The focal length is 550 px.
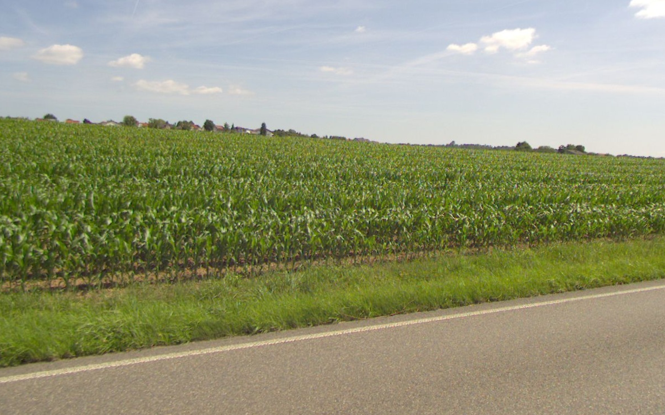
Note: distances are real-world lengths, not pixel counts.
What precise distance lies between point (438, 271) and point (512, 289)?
80.4 inches

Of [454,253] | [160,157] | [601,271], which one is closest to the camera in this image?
[160,157]

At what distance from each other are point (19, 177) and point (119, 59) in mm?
647

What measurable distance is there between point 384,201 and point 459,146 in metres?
37.2

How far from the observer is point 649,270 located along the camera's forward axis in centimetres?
985

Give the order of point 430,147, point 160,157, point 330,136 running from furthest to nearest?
point 330,136, point 430,147, point 160,157

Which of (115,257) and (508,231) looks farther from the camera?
(508,231)

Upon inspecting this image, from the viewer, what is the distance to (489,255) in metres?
11.1

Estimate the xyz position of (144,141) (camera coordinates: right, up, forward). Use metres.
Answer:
(-0.83, 0.28, 2.40)

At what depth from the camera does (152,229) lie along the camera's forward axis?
7.82 feet

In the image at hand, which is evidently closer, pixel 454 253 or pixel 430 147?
pixel 454 253

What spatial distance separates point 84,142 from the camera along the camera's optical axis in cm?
228

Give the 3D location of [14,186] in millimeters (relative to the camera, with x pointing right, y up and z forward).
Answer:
(-1243, 80, 2108)

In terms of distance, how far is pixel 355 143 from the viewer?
40348 mm

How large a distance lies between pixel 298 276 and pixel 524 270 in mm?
3607

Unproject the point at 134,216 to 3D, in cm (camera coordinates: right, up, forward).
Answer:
(-84, -4, 230)

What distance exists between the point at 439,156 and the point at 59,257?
35957 mm

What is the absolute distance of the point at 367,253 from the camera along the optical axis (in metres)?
11.2

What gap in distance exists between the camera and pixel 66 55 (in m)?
2.24

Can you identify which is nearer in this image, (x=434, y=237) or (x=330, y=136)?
(x=434, y=237)

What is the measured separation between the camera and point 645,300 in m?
7.51

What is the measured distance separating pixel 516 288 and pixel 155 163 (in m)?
6.62

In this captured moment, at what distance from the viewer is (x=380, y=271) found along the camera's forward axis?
31.6ft
